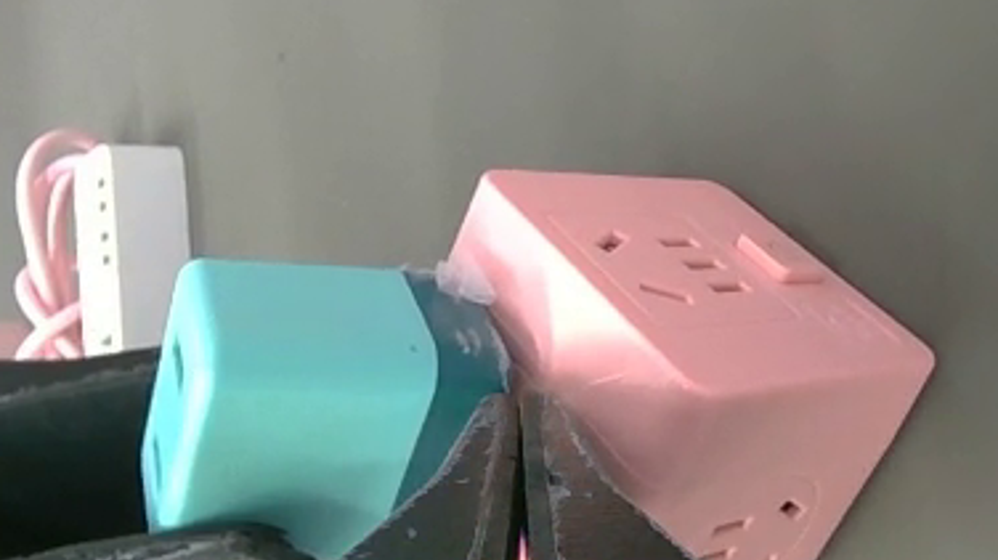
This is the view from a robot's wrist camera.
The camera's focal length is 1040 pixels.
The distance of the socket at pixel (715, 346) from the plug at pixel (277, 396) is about 2.4 inches.
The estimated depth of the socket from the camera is 5.8 inches.
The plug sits 5.4 inches from the camera.
